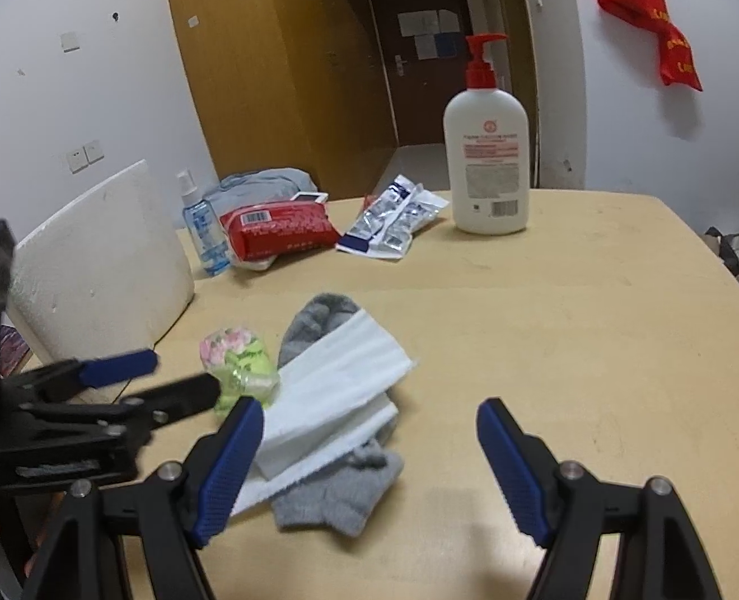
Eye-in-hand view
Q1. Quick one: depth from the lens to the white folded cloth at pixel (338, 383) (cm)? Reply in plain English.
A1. Looking through the camera, the white folded cloth at pixel (338, 383) is about 17.9 cm away.

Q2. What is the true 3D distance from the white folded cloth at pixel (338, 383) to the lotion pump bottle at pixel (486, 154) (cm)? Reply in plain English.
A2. The Euclidean distance from the white folded cloth at pixel (338, 383) to the lotion pump bottle at pixel (486, 154) measures 23.7 cm.

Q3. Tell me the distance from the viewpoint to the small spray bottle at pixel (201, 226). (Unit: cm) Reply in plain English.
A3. From the viewpoint of this photo, the small spray bottle at pixel (201, 226) is 34.9 cm away.

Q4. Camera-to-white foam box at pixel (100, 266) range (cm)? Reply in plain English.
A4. From where the picture was taken, the white foam box at pixel (100, 266) is about 22.3 cm away.

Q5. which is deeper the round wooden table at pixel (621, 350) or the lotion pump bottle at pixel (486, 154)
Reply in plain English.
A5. In this photo, of the round wooden table at pixel (621, 350) and the lotion pump bottle at pixel (486, 154), the more distant one is the lotion pump bottle.

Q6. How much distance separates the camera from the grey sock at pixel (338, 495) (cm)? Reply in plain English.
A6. The distance from the camera to the grey sock at pixel (338, 495) is 12.5 cm.

